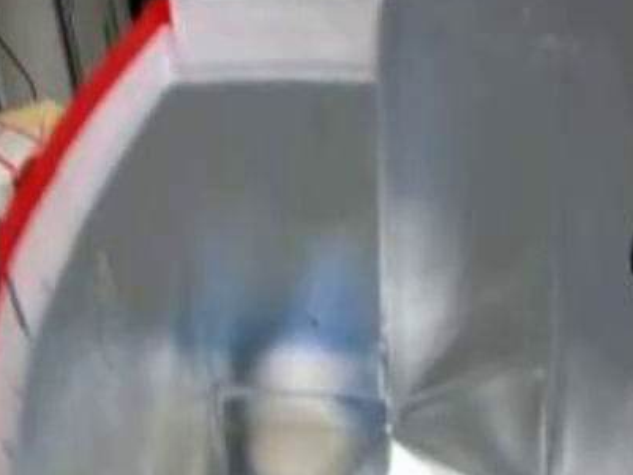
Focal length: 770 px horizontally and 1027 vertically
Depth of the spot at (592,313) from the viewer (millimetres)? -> 367 millimeters
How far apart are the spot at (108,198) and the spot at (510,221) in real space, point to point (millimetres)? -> 199 millimeters
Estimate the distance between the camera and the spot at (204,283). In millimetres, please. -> 366 millimeters
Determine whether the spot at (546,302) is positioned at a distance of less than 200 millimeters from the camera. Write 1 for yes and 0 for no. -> 0
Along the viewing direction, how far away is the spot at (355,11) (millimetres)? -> 330 millimeters
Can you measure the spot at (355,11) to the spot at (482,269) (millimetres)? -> 125 millimeters
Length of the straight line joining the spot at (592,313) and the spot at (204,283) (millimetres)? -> 181 millimeters
